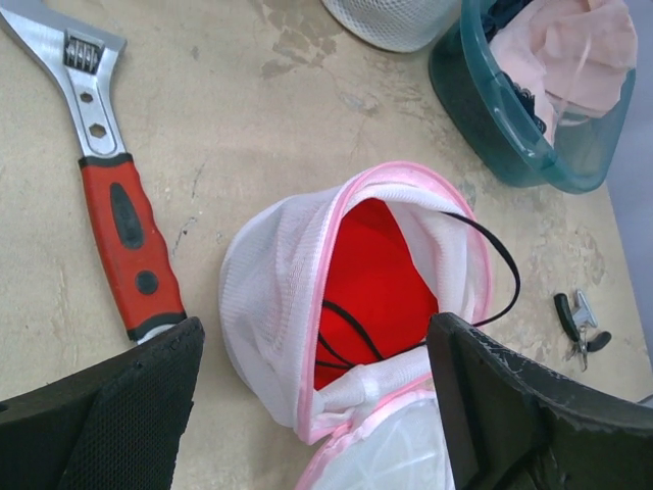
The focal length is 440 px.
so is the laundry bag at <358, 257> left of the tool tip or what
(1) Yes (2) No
(2) No
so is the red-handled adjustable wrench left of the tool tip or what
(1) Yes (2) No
(1) Yes
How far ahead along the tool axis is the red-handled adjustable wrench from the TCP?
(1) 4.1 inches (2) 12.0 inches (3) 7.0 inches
(3) 7.0 inches
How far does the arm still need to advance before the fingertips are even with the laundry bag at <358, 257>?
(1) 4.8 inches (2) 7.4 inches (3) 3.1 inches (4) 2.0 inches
(1) 4.8 inches
